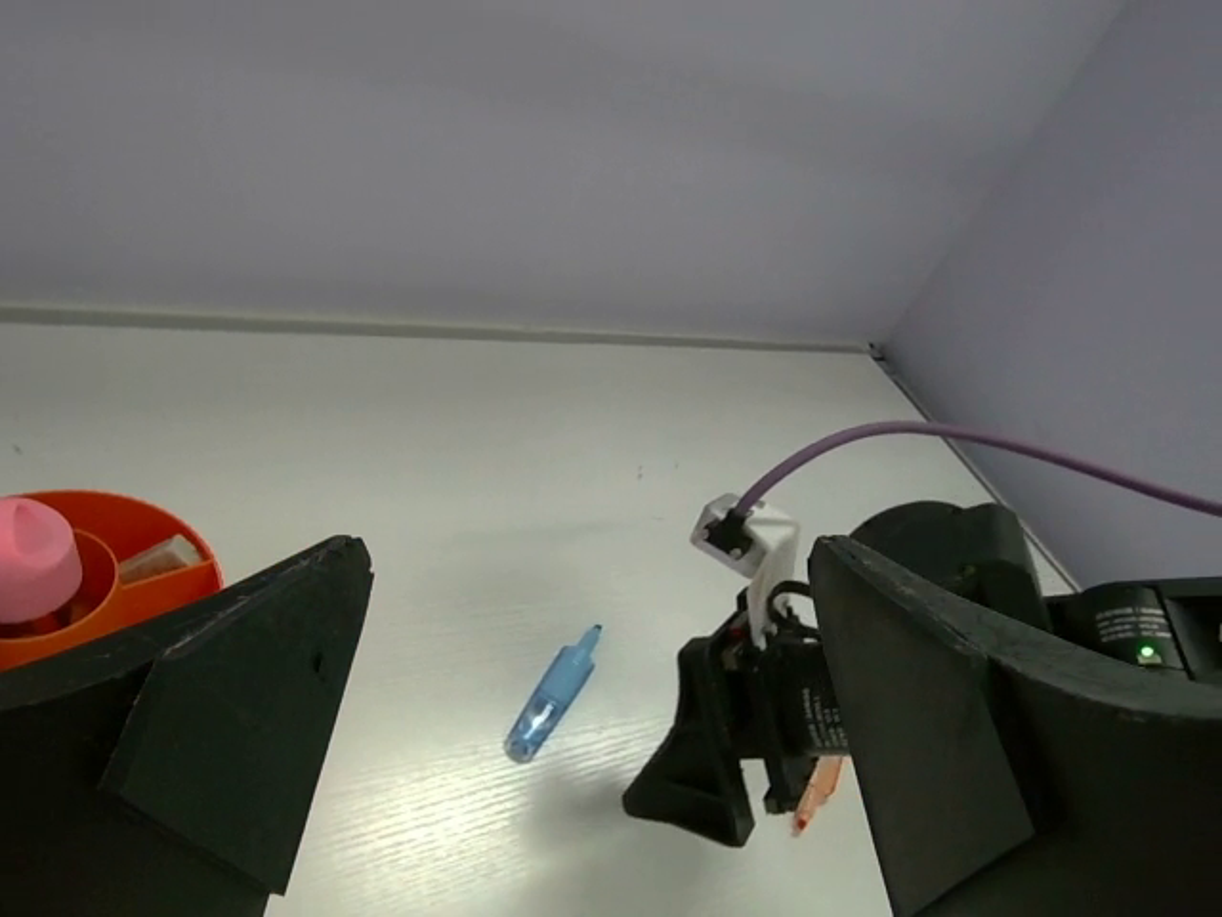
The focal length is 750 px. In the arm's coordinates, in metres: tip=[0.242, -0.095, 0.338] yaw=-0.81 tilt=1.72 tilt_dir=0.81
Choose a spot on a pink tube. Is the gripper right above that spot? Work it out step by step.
Pink tube: at (39, 564)
Where the gripper would land: below the image
Gap right in the image ≈ -0.173 m
Gap up in the image ≈ 0.091 m
Image right, in the arm's axes = (cos(yaw), sin(yaw)) = (cos(-0.81), sin(-0.81)) = (0.689, -0.724)
Image up, in the arm's axes = (-sin(yaw), cos(yaw)) = (0.724, 0.689)
Move = gap right * image right + gap up * image up = -0.173 * (0.689, -0.724) + 0.091 * (0.724, 0.689) = (-0.053, 0.188) m
Target = tip + move = (0.242, -0.095) + (-0.053, 0.188) = (0.189, 0.093) m
Distance to move = sqrt((-0.053)^2 + 0.188^2) = 0.195 m
Lined up (within 0.02 m)? 0.195 >= 0.02, so no
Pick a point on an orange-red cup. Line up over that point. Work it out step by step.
Orange-red cup: at (111, 516)
Where the gripper would land: below the image
Gap right in the image ≈ -0.188 m
Gap up in the image ≈ 0.169 m
Image right, in the arm's axes = (cos(yaw), sin(yaw)) = (cos(-0.81), sin(-0.81)) = (0.689, -0.724)
Image up, in the arm's axes = (-sin(yaw), cos(yaw)) = (0.724, 0.689)
Move = gap right * image right + gap up * image up = -0.188 * (0.689, -0.724) + 0.169 * (0.724, 0.689) = (-0.007, 0.253) m
Target = tip + move = (0.242, -0.095) + (-0.007, 0.253) = (0.235, 0.158) m
Distance to move = sqrt((-0.007)^2 + 0.253^2) = 0.253 m
Lined up before the move (within 0.02 m)? 0.253 >= 0.02, so no
